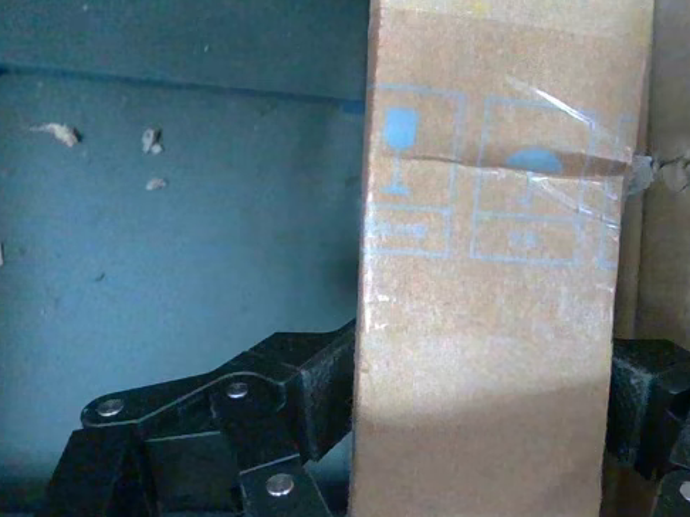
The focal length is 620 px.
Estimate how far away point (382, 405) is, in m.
0.121
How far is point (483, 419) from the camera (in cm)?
12.3
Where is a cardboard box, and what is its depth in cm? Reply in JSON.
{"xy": [510, 43], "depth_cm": 11.6}
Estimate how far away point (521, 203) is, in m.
0.120
